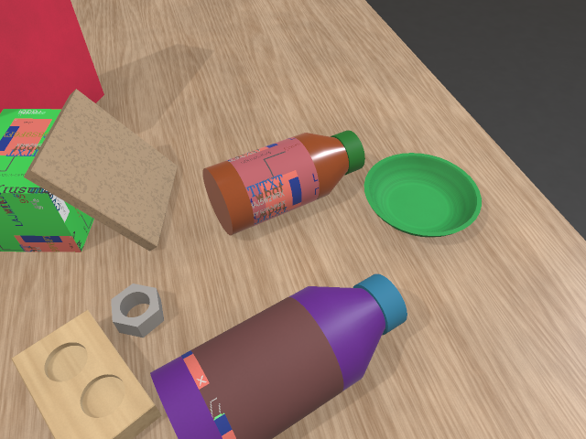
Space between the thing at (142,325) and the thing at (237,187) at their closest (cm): 5.8
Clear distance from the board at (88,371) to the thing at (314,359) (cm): 0.5
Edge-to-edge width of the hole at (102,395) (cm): 2.1
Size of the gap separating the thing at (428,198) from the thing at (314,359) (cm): 5.0
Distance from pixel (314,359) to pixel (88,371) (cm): 11.8
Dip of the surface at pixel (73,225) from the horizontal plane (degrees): 90
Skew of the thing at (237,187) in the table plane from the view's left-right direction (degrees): 30
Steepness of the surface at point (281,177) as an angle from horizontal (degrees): 43
